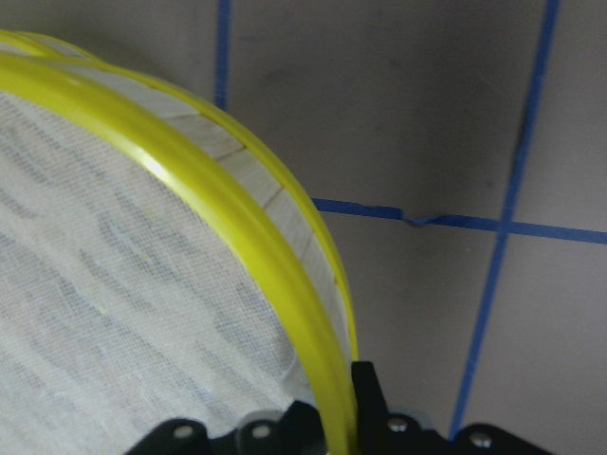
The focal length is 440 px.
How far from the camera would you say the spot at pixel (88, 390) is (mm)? 184 millimetres.
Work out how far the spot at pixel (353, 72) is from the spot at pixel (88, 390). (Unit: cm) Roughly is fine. 27 centimetres.
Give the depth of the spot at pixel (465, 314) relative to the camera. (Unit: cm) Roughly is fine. 39 centimetres.
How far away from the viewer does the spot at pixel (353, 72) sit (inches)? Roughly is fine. 13 inches.
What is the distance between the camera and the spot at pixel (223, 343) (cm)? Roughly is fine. 16 centimetres.
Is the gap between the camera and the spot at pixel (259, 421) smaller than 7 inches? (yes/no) Yes.
